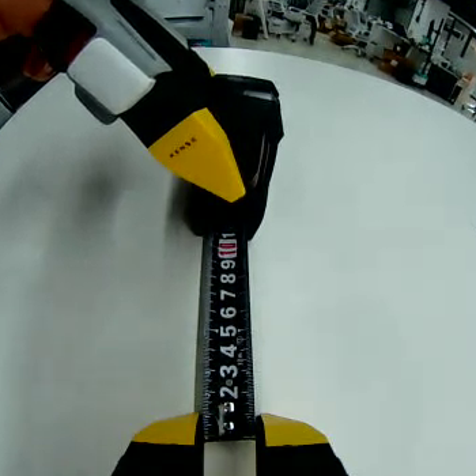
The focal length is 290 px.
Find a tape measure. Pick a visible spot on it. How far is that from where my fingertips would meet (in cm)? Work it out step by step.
Where the fingertips would meet: at (240, 412), depth ≈ 12.5 cm
Tape measure: at (225, 407), depth ≈ 11.4 cm
Ahead = object depth - fingertip depth = 11.4 - 12.5 = -1.1 cm
Right of the fingertips ≈ -0.7 cm
Down from the fingertips ≈ -0.8 cm
Distance = √(ahead² + right² + down²) = √((-1.1)² + (-0.7)² + (-0.8)²) = 1.5 cm
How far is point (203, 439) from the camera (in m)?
0.10
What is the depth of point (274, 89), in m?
0.13
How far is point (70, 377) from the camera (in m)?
0.13
